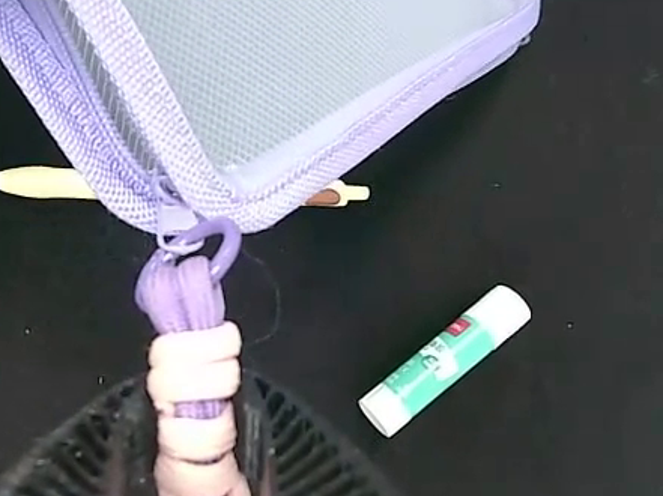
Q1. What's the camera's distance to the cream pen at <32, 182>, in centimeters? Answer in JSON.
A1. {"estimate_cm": 24.7}

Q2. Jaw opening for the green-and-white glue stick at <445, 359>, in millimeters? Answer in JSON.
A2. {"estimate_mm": 21}

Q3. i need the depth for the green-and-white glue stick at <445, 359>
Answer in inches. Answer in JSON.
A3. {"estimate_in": 11.8}

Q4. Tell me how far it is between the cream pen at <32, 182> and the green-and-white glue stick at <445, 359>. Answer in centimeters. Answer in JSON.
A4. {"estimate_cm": 18.7}

